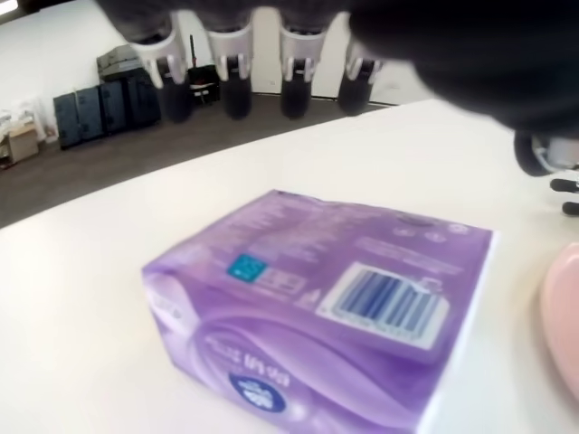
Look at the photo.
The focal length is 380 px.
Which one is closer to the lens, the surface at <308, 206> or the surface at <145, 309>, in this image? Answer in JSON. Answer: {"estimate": "surface at <308, 206>"}
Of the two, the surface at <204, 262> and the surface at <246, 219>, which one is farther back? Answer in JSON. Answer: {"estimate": "surface at <246, 219>"}
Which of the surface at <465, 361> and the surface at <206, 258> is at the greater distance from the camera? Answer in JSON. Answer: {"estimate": "surface at <465, 361>"}
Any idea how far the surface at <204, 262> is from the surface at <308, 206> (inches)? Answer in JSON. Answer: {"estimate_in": 2.4}
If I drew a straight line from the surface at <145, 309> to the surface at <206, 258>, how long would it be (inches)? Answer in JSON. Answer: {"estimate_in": 4.9}
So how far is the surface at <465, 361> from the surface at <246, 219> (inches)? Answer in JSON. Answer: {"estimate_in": 5.3}
